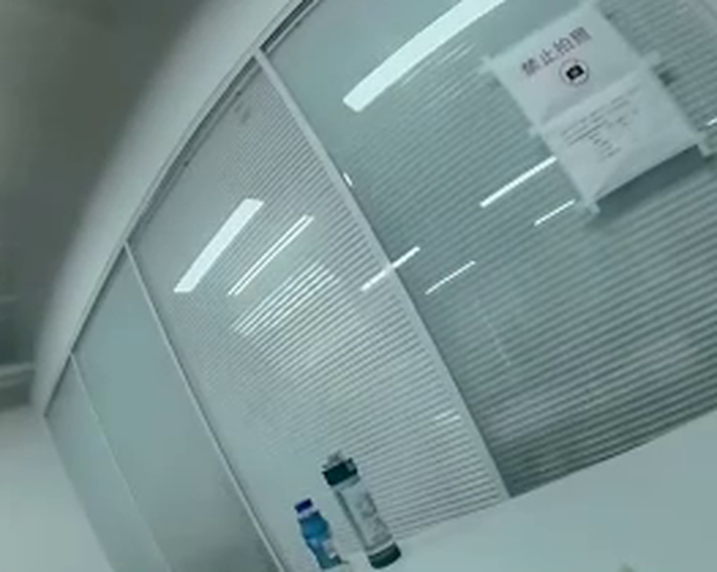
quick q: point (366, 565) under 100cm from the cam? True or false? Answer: true
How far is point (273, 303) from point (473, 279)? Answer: 72cm
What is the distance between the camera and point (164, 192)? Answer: 189cm
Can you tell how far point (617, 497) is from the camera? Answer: 51cm
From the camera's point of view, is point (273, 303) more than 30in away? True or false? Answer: true
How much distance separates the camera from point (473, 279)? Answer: 112cm
